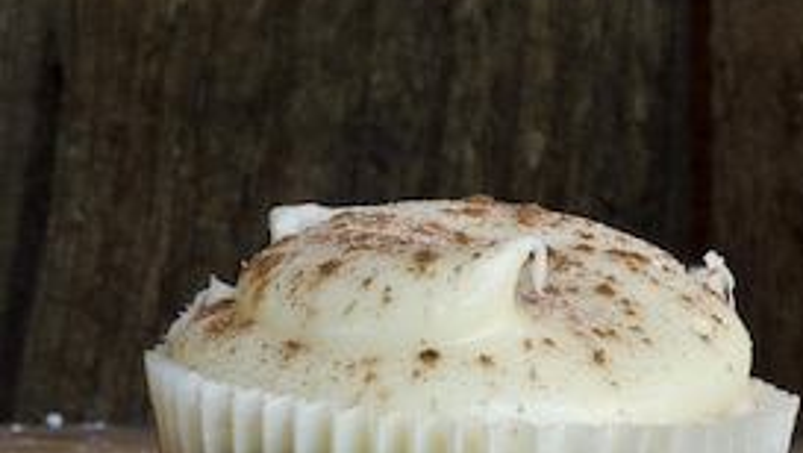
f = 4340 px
What distance is the white frosting at x=472, y=377 from the camera at? Answer in a sentence.
=> The camera is 46.4 centimetres from the white frosting at x=472, y=377.
the depth at the spot at x=589, y=313? Tell me briefly.
=> Depth: 47.3 centimetres.
Say how far the white frosting at x=472, y=377 is from the spot at x=572, y=436. Tell me briefly.
=> Roughly 1.2 centimetres.
Find the depth of the spot at x=572, y=436. Tell me briefly.
=> Approximately 46.4 centimetres.
Under 76 centimetres from the camera, the spot at x=763, y=425?
=> yes
